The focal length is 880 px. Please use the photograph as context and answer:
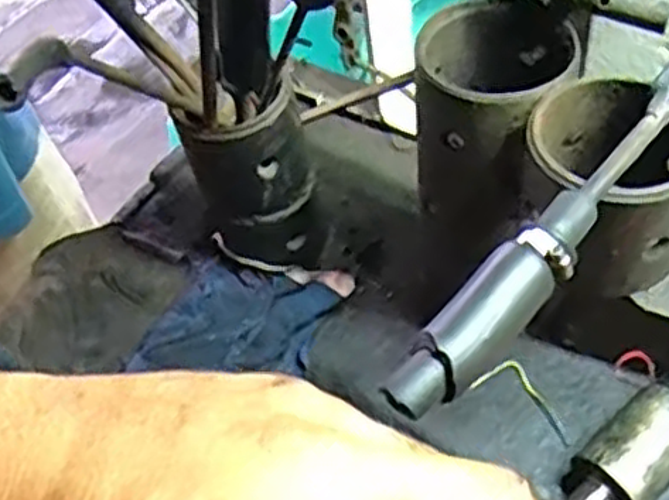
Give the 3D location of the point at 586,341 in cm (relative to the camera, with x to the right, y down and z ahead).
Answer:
(18.3, 6.6, 63.6)

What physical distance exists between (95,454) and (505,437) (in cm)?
42.9

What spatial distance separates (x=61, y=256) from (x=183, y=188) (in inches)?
4.63

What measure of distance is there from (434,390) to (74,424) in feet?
0.58

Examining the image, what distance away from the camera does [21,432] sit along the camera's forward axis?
0.20 metres

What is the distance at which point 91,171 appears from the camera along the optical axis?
2097mm

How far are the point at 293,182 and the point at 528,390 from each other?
8.42 inches

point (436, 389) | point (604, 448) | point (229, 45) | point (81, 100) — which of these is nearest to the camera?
point (436, 389)

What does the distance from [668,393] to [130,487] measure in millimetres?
429

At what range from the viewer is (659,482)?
506 mm

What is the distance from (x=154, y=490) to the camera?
0.18 metres

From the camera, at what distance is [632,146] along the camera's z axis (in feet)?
1.35

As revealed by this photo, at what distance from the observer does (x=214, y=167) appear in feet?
2.04

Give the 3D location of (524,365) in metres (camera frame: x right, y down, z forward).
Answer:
(0.133, 0.081, 0.613)

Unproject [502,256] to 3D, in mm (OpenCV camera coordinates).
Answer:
(72, 3, 375)

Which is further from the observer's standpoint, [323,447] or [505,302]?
[505,302]

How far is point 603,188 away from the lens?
15.75 inches

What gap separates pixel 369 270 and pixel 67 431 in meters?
0.48

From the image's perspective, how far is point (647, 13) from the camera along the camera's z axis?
45.4 cm

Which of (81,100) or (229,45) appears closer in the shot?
(229,45)

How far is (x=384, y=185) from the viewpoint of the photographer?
78.0cm

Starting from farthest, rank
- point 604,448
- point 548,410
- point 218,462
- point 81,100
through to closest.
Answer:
point 81,100, point 548,410, point 604,448, point 218,462
